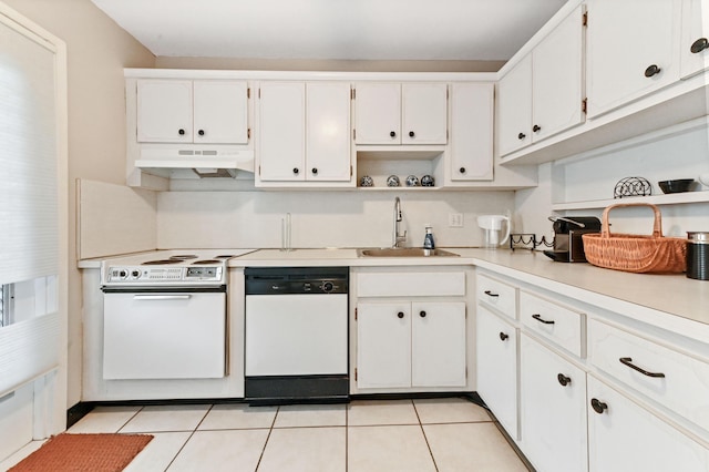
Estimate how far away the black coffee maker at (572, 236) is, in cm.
168.7
